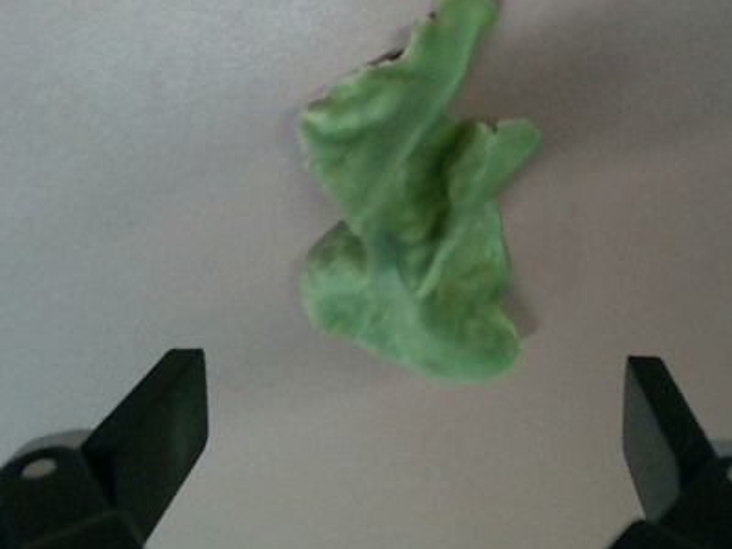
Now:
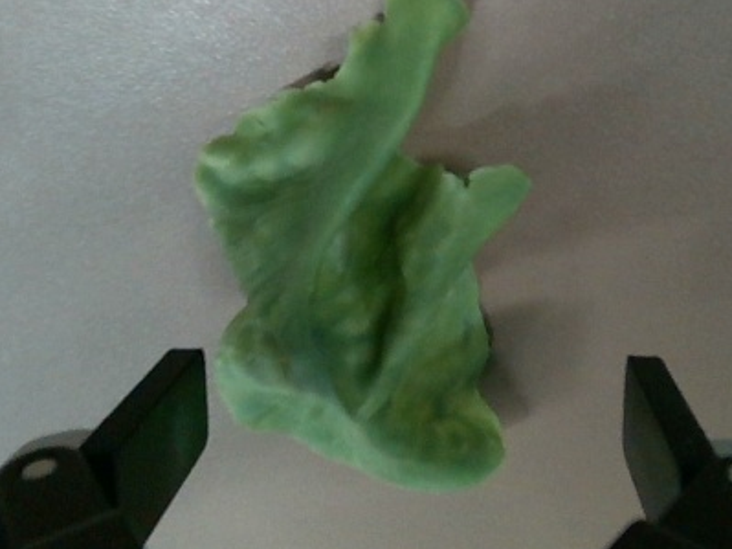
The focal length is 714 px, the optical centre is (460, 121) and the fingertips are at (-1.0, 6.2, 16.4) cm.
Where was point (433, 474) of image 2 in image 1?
[466, 359]
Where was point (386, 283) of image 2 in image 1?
[436, 204]
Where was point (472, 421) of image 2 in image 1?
[494, 324]
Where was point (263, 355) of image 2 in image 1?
[343, 261]
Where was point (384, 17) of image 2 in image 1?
[435, 15]
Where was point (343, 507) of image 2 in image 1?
[392, 402]
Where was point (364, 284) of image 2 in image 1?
[420, 206]
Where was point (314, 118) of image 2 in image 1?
[386, 86]
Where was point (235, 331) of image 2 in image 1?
[320, 249]
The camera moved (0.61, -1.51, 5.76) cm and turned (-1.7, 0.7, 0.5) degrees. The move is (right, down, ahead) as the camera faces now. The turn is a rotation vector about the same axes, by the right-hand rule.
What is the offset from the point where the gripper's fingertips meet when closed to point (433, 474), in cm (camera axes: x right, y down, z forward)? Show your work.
Match in image 1: (466, 359)
Lens distortion: small
With the camera's turn undone = (466, 359) rotated by (1.7, -0.7, -0.5) degrees = (459, 336)
Disparity in y = 336 - 474 = -138 px
Pixels from centre = 336 - 121 = 215 px
Depth = (focal length * move down - pixels from centre * move ahead) / disparity = (714 * (-1.51) - 215 * 5.76) / (-138) = (-1078.14 - 1238.4) / (-138) = -2316.54 / (-138) = 16.8 cm
Right of the camera = (x - centre x) * depth / focal length = (433 - 460) * 16.8 / 714 = -0.6 cm
Down from the camera = (y - centre y) * depth / focal length = (474 - 121) * 16.8 / 714 = 8.3 cm
Offset = (right, down, depth) - fingertips = (-0.6, 8.3, 16.8) - (-1.0, 6.2, 16.4) = (0.4, 2.1, 0.4) cm
Is that point where the fingertips would close? no
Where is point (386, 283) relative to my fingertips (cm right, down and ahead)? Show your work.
Match in image 1: (436, 204)
Lens distortion: small
With the camera's turn undone = (436, 204) rotated by (1.7, -0.7, -0.5) degrees = (428, 183)
Disparity in y = 183 - 283 = -100 px
Pixels from centre = 183 - 121 = 62 px
Depth = (focal length * move down - pixels from centre * move ahead) / disparity = (714 * (-1.51) - 62 * 5.76) / (-100) = (-1078.14 - 357.12) / (-100) = -1435.26 / (-100) = 14.4 cm
Right of the camera = (x - centre x) * depth / focal length = (386 - 460) * 14.4 / 714 = -1.5 cm
Down from the camera = (y - centre y) * depth / focal length = (283 - 121) * 14.4 / 714 = 3.3 cm
Offset = (right, down, depth) - fingertips = (-1.5, 3.3, 14.4) - (-1.0, 6.2, 16.4) = (-0.5, -2.9, -2.0) cm
Is that point where the fingertips would close? no
